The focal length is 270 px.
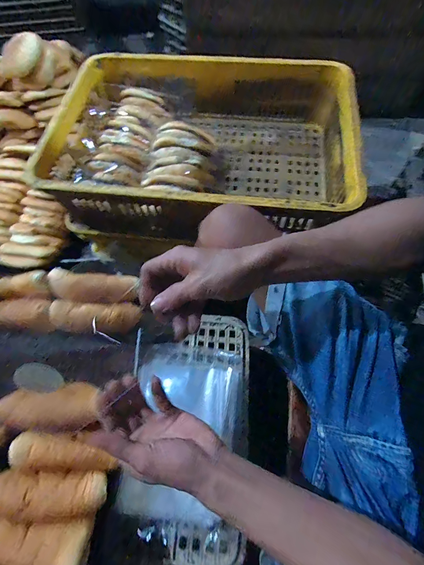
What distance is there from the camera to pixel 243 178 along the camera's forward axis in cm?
64.7

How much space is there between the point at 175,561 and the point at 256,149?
83.3 cm

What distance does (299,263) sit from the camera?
0.286 m

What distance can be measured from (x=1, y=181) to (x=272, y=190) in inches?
35.55

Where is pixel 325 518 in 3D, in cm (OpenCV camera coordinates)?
(10.5, 22.0, 24.9)

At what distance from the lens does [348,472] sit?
0.334 metres

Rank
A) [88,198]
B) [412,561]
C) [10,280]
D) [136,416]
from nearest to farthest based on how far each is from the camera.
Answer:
[412,561] < [136,416] < [10,280] < [88,198]

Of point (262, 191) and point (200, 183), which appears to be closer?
point (200, 183)

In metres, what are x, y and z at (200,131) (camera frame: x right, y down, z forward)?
(-0.028, -0.355, 0.631)

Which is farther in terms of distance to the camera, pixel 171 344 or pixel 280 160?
pixel 280 160

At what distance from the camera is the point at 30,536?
0.328 meters

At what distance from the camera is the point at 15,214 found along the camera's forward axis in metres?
0.858

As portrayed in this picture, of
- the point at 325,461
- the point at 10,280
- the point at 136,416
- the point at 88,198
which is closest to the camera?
the point at 136,416

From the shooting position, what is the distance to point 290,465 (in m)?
0.515

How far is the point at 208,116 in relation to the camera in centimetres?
73.1

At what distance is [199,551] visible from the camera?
0.411 metres

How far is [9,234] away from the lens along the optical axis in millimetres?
834

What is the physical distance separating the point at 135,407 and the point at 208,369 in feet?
0.598

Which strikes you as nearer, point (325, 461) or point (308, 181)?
point (325, 461)

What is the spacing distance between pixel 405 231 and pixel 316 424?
289 mm

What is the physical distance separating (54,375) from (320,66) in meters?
0.820

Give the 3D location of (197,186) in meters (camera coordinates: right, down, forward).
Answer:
(-0.031, -0.200, 0.555)

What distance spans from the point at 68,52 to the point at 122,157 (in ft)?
2.053
